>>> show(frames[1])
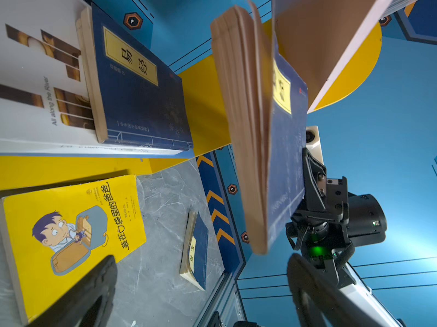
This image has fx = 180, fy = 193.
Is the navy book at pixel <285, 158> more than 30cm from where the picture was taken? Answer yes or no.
no

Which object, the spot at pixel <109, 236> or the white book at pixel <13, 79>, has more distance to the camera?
the spot at pixel <109, 236>

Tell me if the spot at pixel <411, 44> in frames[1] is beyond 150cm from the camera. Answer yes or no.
no

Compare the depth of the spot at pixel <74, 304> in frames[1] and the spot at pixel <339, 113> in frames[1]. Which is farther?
the spot at pixel <339, 113> in frames[1]

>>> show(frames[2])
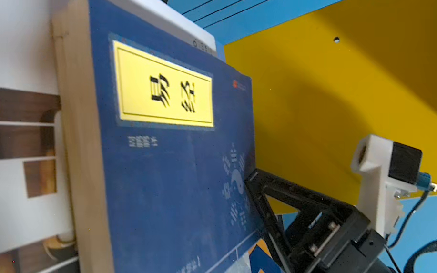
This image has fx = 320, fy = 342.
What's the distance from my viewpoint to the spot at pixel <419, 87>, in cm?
~31.6cm

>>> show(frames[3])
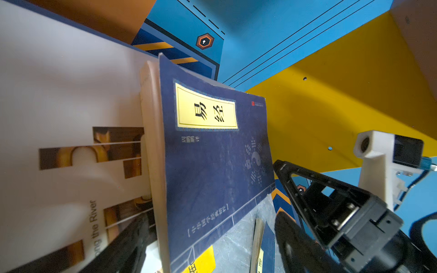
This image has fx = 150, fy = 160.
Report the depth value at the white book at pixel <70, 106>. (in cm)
~9.8cm

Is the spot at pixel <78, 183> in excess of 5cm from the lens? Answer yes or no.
yes

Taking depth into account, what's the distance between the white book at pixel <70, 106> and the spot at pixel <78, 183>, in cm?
~4.6cm

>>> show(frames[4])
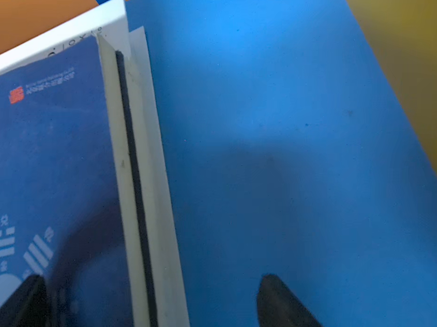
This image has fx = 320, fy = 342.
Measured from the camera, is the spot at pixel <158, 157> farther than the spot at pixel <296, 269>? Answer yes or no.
yes

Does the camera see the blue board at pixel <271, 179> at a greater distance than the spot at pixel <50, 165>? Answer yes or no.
yes

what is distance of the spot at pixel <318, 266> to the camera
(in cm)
~12.5cm

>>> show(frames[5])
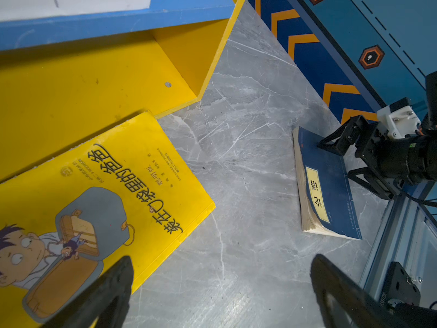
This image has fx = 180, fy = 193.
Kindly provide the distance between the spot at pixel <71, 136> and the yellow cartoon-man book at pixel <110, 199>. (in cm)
~8.0cm

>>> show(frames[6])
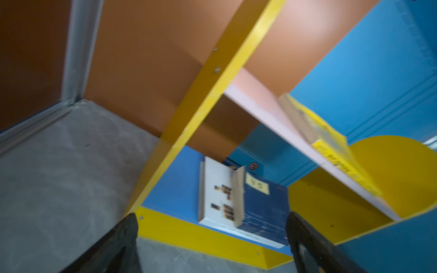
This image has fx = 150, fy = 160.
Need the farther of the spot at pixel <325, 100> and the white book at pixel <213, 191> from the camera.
the spot at pixel <325, 100>

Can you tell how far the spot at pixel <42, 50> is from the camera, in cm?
~36.0cm

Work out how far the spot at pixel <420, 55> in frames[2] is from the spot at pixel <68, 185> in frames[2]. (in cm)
~33.0cm

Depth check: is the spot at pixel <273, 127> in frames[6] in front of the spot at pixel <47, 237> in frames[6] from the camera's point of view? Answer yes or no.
yes

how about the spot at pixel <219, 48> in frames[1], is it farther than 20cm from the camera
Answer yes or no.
no

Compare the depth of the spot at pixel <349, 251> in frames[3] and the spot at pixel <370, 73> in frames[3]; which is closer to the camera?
the spot at pixel <349, 251> in frames[3]

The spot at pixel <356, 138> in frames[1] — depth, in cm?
~69.0cm

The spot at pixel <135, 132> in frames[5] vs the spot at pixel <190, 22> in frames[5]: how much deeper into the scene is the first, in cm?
~5.8cm

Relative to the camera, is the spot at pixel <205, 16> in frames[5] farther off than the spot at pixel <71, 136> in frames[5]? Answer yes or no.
no

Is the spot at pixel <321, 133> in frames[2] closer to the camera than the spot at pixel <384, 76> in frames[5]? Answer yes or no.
yes

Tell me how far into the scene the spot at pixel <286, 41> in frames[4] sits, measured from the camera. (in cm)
~14.7cm

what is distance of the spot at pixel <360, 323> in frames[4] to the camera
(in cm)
~11.9cm

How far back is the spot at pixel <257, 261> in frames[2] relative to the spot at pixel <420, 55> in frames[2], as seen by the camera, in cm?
~45.7cm

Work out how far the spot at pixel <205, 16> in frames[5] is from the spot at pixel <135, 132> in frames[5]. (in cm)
~13.6cm

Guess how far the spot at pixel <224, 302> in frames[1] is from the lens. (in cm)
~67.3cm

